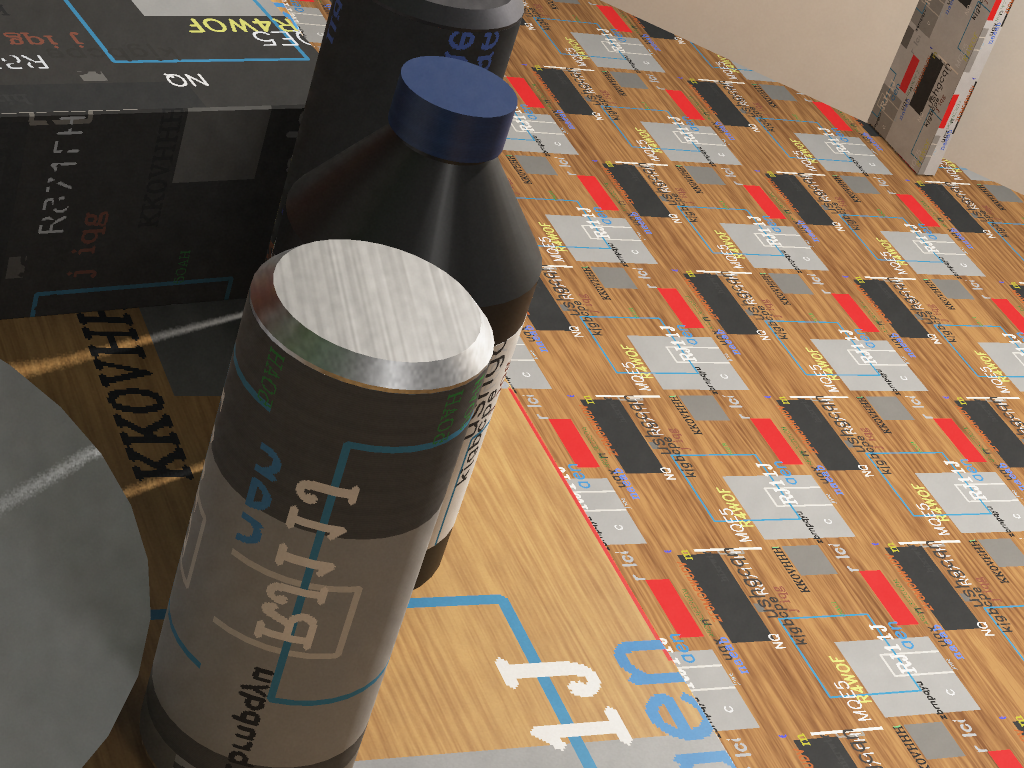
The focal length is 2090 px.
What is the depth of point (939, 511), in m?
2.320
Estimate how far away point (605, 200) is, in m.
2.699
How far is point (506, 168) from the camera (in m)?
2.693
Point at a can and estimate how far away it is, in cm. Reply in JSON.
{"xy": [313, 507], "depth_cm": 43.7}
